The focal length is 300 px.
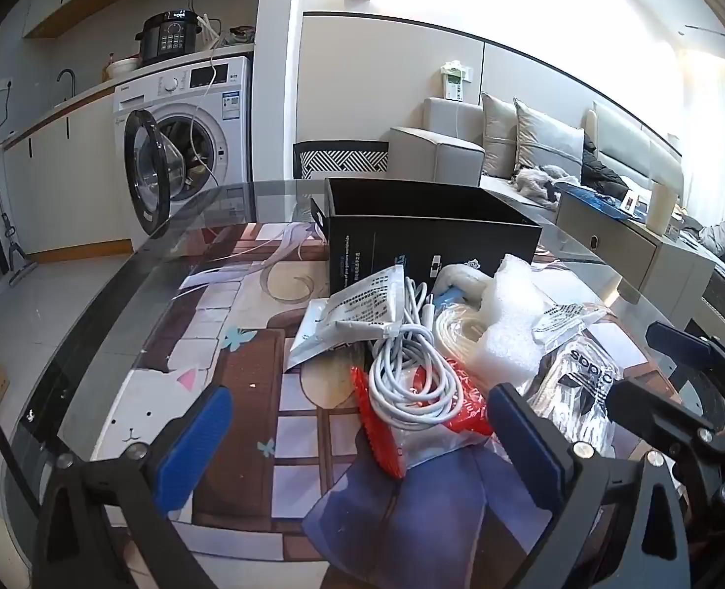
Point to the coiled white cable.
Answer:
[407, 379]

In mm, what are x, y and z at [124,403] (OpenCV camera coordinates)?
(-149, 68, 137)

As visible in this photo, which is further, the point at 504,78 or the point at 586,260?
the point at 504,78

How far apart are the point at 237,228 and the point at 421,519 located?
0.368 m

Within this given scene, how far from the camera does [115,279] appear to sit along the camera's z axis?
25.9 centimetres

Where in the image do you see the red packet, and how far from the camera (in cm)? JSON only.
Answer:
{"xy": [380, 428], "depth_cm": 13.0}

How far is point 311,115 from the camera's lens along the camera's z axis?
4.702ft

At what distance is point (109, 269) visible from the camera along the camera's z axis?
3.655ft

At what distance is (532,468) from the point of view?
0.066 m

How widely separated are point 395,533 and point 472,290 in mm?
165

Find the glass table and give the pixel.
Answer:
(116, 285)

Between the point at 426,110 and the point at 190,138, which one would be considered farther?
the point at 426,110

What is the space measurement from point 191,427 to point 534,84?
220.4 centimetres

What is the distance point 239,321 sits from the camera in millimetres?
213

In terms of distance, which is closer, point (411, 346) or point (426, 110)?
point (411, 346)

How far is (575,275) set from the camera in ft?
1.044

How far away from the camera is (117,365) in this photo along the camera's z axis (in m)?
0.161

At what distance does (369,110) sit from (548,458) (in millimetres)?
1738

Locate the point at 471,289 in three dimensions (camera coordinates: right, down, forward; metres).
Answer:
(0.078, -0.004, 0.209)

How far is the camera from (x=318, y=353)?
0.178m
